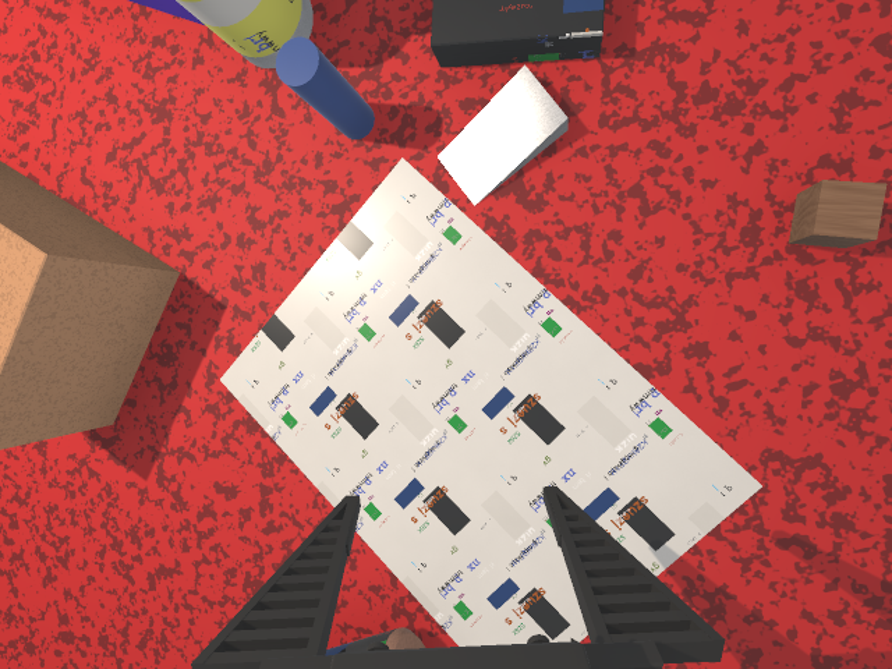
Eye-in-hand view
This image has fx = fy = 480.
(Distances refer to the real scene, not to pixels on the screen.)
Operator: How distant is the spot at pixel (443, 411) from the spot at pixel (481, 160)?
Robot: about 163 millimetres
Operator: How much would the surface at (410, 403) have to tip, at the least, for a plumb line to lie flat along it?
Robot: about 90°
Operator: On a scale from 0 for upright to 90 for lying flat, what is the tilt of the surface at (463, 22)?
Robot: about 90°
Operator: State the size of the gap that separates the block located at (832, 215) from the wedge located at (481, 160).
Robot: about 132 millimetres
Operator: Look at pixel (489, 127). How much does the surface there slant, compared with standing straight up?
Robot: about 76°
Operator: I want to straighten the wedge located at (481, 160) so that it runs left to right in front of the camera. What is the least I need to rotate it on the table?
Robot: about 37°
